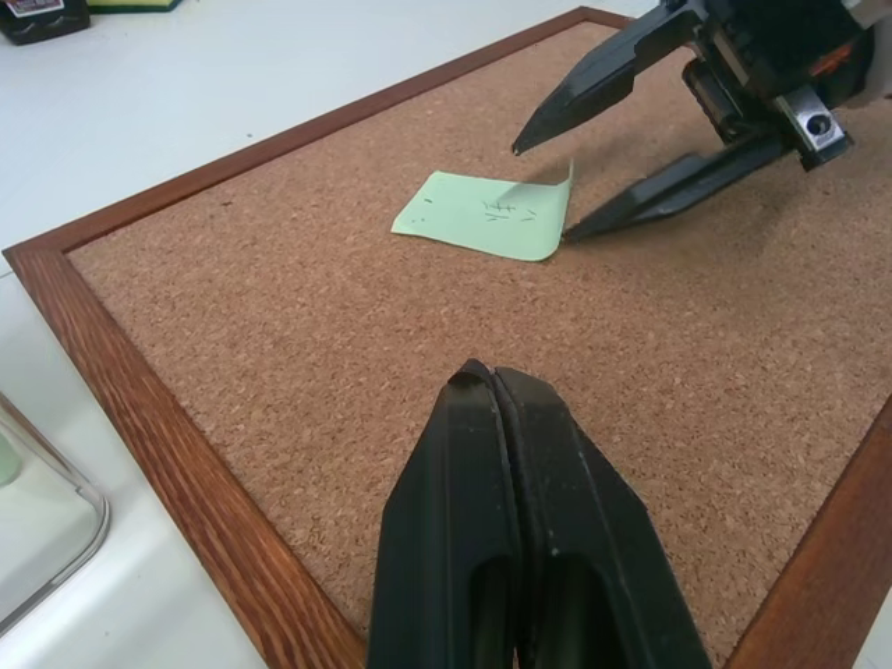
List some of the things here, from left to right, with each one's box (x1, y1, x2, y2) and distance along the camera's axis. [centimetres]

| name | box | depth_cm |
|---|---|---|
| cork board | [70, 24, 892, 662] | 17.1 |
| green sticky note | [392, 166, 573, 261] | 22.4 |

